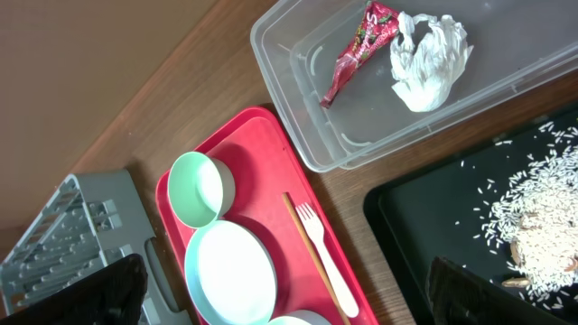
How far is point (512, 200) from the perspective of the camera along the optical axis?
11.61 inches

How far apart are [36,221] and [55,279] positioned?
20.0 cm

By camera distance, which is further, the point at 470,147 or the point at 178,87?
the point at 178,87

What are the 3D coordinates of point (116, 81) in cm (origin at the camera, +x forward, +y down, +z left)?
(54.1, -14.9, 31.6)

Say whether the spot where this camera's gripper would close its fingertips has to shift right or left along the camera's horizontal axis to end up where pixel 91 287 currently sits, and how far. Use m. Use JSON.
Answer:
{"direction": "left", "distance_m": 0.046}

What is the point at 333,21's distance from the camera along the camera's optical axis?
37.7 centimetres

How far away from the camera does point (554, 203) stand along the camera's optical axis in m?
0.28

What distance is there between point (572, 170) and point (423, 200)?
0.13 m

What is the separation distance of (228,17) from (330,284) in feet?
1.43

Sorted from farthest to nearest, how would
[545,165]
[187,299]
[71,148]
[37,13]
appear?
[71,148] > [187,299] > [37,13] > [545,165]

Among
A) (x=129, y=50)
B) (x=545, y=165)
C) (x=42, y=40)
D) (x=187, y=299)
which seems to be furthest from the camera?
(x=187, y=299)

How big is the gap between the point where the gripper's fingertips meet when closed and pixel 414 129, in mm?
240

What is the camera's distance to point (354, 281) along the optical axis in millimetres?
367

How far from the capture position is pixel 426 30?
322 mm

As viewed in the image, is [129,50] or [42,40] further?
[129,50]

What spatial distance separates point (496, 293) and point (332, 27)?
375 mm

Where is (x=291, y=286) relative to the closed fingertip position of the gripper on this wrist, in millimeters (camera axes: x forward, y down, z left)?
(331, 147, -8)

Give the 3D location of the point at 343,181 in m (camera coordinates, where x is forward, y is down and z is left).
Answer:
(0.385, 0.027, -0.075)

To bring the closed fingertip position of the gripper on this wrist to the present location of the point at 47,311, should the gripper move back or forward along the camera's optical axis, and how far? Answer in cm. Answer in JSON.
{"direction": "back", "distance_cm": 3.6}

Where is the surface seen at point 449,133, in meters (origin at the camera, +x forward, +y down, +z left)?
(0.323, -0.032, -0.181)

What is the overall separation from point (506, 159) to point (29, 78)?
653mm

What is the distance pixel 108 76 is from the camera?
0.52 metres

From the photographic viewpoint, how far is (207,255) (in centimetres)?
49.9

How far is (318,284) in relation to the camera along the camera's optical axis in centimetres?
40.4

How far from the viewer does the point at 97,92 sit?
1.779ft

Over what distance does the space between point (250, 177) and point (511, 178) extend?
1.072 ft
